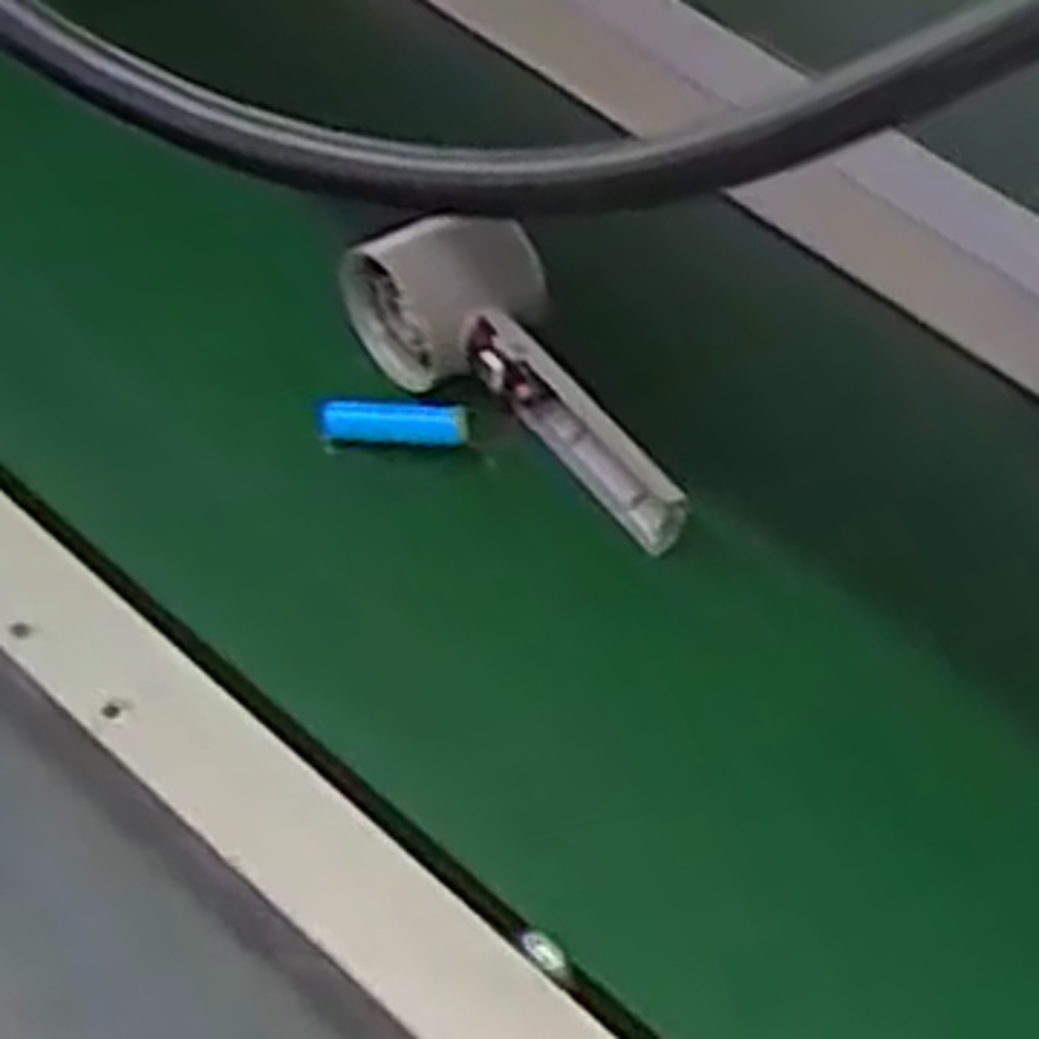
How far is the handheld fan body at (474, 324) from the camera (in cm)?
66.0
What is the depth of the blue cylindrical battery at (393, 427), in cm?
65.3
